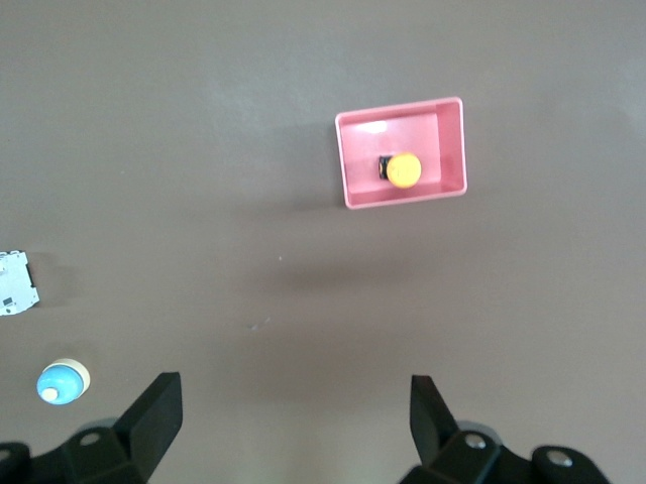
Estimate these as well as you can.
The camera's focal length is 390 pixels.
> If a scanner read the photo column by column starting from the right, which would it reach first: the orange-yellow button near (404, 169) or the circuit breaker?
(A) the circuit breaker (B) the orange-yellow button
B
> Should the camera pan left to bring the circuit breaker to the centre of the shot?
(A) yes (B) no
A
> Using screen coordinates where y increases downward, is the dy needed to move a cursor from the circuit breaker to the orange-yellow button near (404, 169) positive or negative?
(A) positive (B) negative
B
